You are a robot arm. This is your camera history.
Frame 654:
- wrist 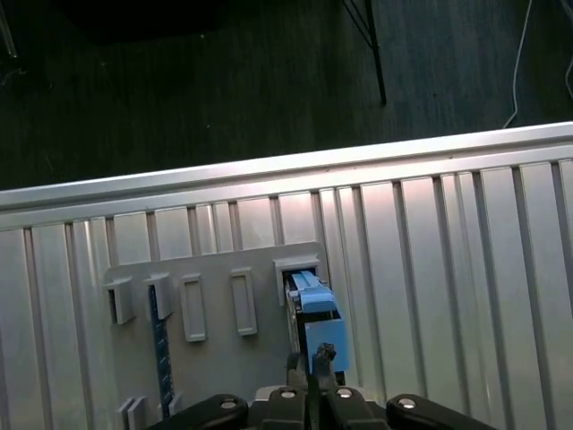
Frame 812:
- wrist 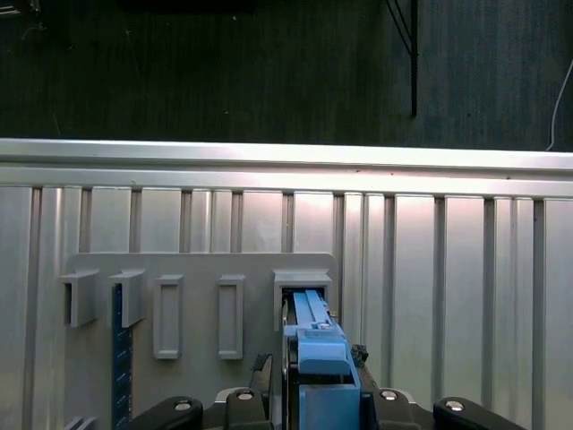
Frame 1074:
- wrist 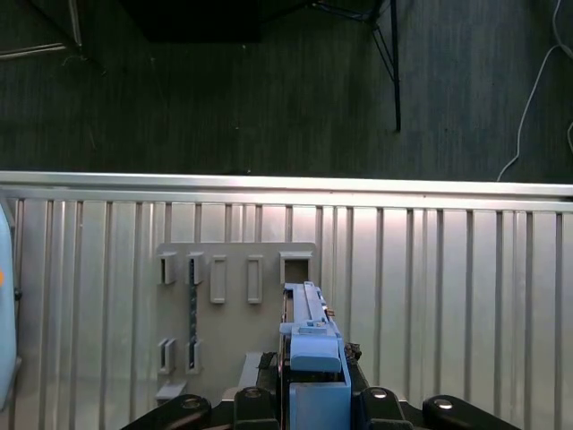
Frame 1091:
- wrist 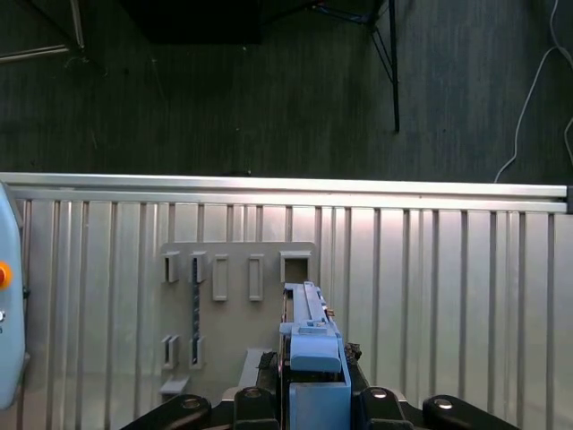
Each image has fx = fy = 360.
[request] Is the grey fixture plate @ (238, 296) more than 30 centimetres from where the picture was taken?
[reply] yep
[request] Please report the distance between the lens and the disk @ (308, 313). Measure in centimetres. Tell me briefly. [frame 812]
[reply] Approximately 17.7 centimetres.
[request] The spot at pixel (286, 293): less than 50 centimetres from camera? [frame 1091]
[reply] yep
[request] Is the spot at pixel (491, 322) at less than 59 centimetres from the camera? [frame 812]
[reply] yep
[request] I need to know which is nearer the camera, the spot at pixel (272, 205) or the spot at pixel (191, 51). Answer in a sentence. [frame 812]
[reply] It looks like the spot at pixel (272, 205) is nearer.
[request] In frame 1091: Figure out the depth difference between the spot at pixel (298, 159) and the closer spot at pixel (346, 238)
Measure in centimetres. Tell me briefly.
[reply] Roughly 82.9 centimetres farther from the camera.
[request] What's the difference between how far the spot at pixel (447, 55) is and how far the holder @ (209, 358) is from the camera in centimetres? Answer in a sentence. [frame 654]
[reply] That's about 88.5 centimetres.
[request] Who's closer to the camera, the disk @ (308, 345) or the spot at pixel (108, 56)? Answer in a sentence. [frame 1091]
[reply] The disk @ (308, 345) is closer.
